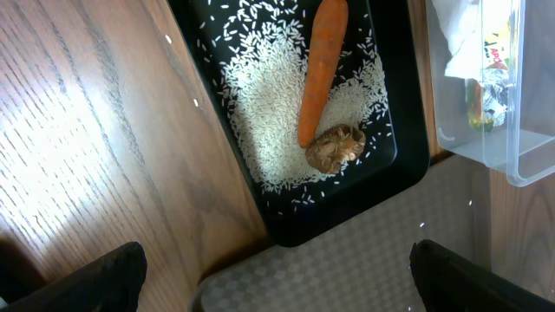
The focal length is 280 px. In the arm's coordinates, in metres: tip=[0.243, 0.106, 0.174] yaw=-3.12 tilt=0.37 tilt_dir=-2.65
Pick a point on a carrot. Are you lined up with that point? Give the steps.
Carrot: at (332, 14)
Where the gripper would land: (214, 138)
Error right in the picture ~ 0.099 m
Error up in the picture ~ 0.107 m
Picture right, in the arm's axes = (cos(yaw), sin(yaw)) = (cos(-3.12), sin(-3.12)) = (-1.000, -0.022)
Picture up, in the arm's axes = (-sin(yaw), cos(yaw)) = (0.022, -1.000)
Move = error right * picture right + error up * picture up = 0.099 * (-1.000, -0.022) + 0.107 * (0.022, -1.000) = (-0.097, -0.109) m
Goal = tip + move = (0.243, 0.106) + (-0.097, -0.109) = (0.146, -0.003) m
Distance to move = sqrt((-0.097)**2 + (-0.109)**2) = 0.146 m
Lined up (within 0.02 m)? 0.146 >= 0.02, so no
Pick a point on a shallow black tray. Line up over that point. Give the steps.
Shallow black tray: at (375, 180)
Where the gripper would land: (214, 138)
Error right in the picture ~ 0.178 m
Error up in the picture ~ -0.060 m
Picture right, in the arm's axes = (cos(yaw), sin(yaw)) = (cos(-3.12), sin(-3.12)) = (-1.000, -0.022)
Picture up, in the arm's axes = (-sin(yaw), cos(yaw)) = (0.022, -1.000)
Move = error right * picture right + error up * picture up = 0.178 * (-1.000, -0.022) + (-0.060) * (0.022, -1.000) = (-0.179, 0.056) m
Goal = tip + move = (0.243, 0.106) + (-0.179, 0.056) = (0.064, 0.162) m
Distance to move = sqrt((-0.179)**2 + 0.056**2) = 0.188 m
Lined up before the move (within 0.02 m)? 0.188 >= 0.02, so no
